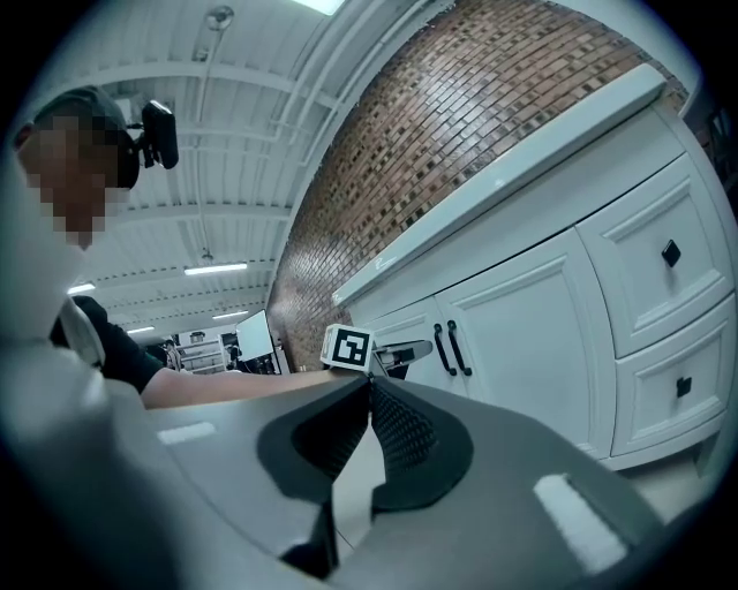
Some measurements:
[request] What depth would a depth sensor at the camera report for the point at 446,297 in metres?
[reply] 0.34 meters
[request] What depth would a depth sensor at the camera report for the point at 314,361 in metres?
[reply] 2.45 meters
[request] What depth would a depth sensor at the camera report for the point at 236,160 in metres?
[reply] 1.45 meters
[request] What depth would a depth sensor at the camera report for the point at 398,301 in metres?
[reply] 0.45 meters
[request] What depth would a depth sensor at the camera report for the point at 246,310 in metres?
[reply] 4.15 meters
